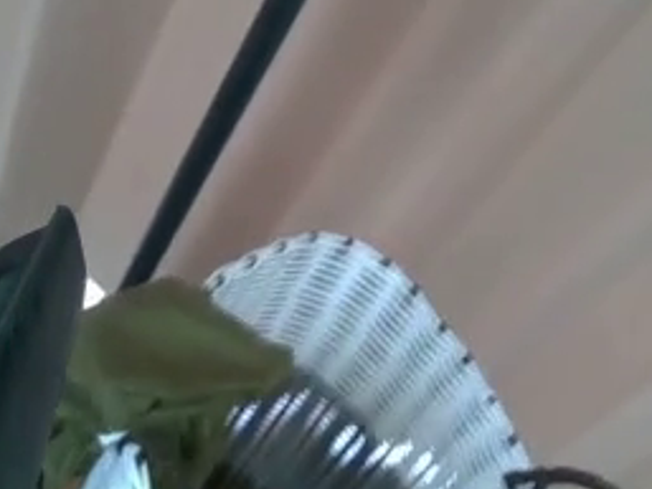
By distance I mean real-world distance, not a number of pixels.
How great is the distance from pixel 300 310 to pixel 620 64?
373 mm

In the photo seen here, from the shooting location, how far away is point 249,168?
90.7 cm

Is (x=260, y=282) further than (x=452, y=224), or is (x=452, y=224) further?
(x=452, y=224)

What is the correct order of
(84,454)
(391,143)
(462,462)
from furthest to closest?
(391,143) > (462,462) > (84,454)

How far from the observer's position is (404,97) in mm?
821

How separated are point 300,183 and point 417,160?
0.13 meters

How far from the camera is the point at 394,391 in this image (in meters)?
0.71

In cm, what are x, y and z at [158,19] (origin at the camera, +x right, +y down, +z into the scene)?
(-15.7, -21.1, 78.4)

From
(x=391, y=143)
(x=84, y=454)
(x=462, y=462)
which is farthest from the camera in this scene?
(x=391, y=143)

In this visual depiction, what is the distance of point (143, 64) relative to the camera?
82.2 cm

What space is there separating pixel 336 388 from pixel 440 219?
268 mm

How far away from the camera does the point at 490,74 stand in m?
0.79

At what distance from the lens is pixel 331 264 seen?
27.87 inches

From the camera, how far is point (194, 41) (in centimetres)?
79.8

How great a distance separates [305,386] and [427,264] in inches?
11.20

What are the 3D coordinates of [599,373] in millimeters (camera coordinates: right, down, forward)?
(340, 161, 1012)

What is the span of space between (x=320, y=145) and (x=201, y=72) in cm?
14.4

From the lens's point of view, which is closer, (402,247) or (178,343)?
(178,343)

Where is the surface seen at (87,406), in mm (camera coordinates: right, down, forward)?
(-125, 85, 427)

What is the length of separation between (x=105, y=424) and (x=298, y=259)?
30.2 cm

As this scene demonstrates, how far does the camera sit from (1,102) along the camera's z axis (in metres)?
0.89

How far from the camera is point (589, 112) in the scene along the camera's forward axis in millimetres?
809
